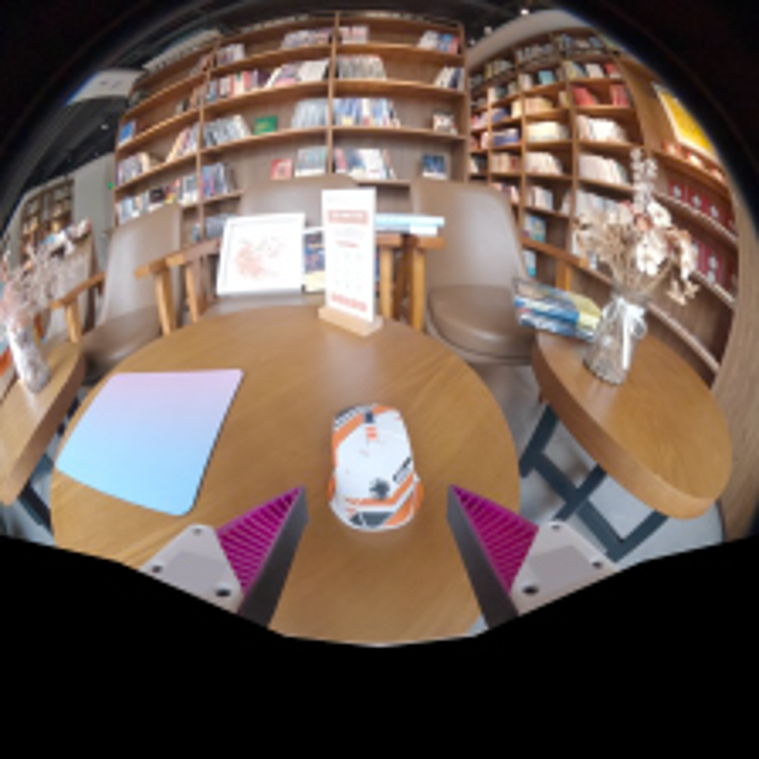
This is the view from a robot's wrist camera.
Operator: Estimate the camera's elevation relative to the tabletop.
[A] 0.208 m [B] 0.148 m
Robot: [A] 0.208 m
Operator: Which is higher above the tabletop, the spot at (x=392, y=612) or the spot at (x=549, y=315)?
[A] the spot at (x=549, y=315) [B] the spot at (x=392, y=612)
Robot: [A] the spot at (x=549, y=315)
